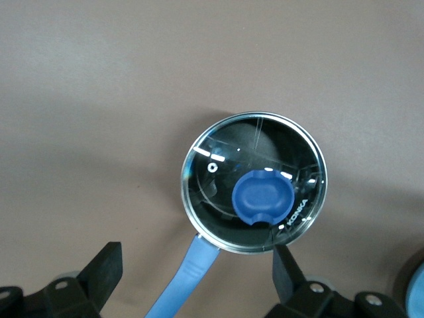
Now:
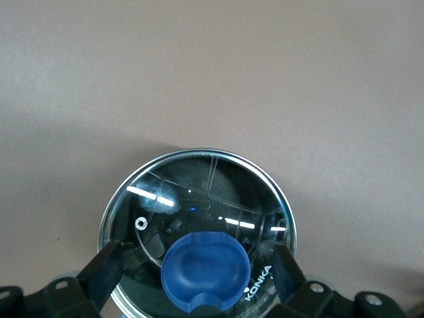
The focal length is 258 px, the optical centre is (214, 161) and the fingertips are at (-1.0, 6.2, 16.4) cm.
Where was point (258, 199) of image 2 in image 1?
[295, 156]
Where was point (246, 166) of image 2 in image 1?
[286, 123]
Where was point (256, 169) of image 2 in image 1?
[294, 125]
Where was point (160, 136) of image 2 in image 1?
[214, 104]
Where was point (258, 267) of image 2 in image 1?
[297, 200]
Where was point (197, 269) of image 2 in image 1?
[257, 196]
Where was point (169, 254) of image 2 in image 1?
[237, 185]
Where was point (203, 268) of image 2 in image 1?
[261, 196]
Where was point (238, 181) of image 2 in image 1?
[278, 141]
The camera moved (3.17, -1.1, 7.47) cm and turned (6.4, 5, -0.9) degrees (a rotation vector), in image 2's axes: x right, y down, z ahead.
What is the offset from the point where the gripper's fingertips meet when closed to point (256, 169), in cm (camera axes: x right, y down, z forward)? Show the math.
Same point in image 1: (294, 125)
Lens distortion: small, but the parallax is too slight for a reliable depth
Estimated depth ≈ 22.0 cm
Right of the camera = (x − centre x) × depth / focal length = (256 − 214) × 22.0 / 258 = 3.6 cm
Down from the camera = (y − centre y) × depth / focal length = (169 − 161) × 22.0 / 258 = 0.7 cm
From the fingertips = (right, down, depth) − fingertips = (3.6, 0.7, 22.0) − (-1.0, 6.2, 16.4) = (4.6, -5.5, 5.6) cm
Between the fingers? no
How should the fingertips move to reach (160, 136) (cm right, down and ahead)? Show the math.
Same point in image 1: (214, 104)
Lens distortion: small
Corrected for the turn = (214, 104) rotated by (-6.4, -5, 0.9) degrees = (192, 133)
Shift in x = 192 − 160 = 32 px
Pixels from centre = 192 − 214 = -22 px
Depth = (focal length × move right − pixels from centre × move ahead) / shift = (258 × 3.17 − (-22) × 7.47) / 32 = (817.86 − (-164.34)) / 32 = 982.2 / 32 = 30.7 cm
Right of the camera = (x − centre x) × depth / focal length = (160 − 214) × 30.7 / 258 = -6.4 cm
Down from the camera = (y − centre y) × depth / focal length = (136 − 161) × 30.7 / 258 = -3.0 cm
From the fingertips = (right, down, depth) − fingertips = (-6.4, -3.0, 30.7) − (-1.0, 6.2, 16.4) = (-5.4, -9.2, 14.3) cm
Between the fingers? no
